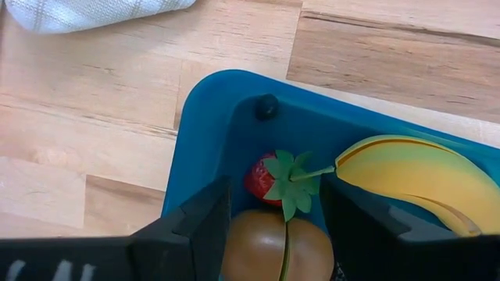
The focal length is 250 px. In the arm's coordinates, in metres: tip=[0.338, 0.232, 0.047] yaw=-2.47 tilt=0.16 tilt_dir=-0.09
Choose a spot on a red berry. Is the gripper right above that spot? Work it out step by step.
Red berry: at (264, 179)
Spot straight below the gripper: (281, 160)
Gap right in the picture ≈ -0.009 m
Gap up in the picture ≈ -0.010 m
Picture right, in the arm's axes = (cos(yaw), sin(yaw)) = (cos(-2.47), sin(-2.47)) = (-0.783, -0.622)
Picture up, in the arm's axes = (-sin(yaw), cos(yaw)) = (0.622, -0.783)
Move = gap right * picture right + gap up * picture up = -0.009 * (-0.783, -0.622) + (-0.010) * (0.622, -0.783) = (0.001, 0.013) m
New position = tip + move = (0.338, 0.232) + (0.001, 0.013) = (0.339, 0.245) m
Distance to move = sqrt(0.001^2 + 0.013^2) = 0.013 m
Lined up (within 0.02 m)? 0.013 < 0.02, so yes
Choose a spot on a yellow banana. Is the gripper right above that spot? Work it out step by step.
Yellow banana: at (406, 179)
Spot straight below the gripper: (281, 160)
Gap right in the picture ≈ 0.062 m
Gap up in the picture ≈ -0.004 m
Picture right, in the arm's axes = (cos(yaw), sin(yaw)) = (cos(-2.47), sin(-2.47)) = (-0.783, -0.622)
Picture up, in the arm's axes = (-sin(yaw), cos(yaw)) = (0.622, -0.783)
Move = gap right * picture right + gap up * picture up = 0.062 * (-0.783, -0.622) + (-0.004) * (0.622, -0.783) = (-0.051, -0.035) m
New position = tip + move = (0.338, 0.232) + (-0.051, -0.035) = (0.287, 0.197) m
Distance to move = sqrt((-0.051)^2 + (-0.035)^2) = 0.062 m
Lined up (within 0.02 m)? 0.062 >= 0.02, so no
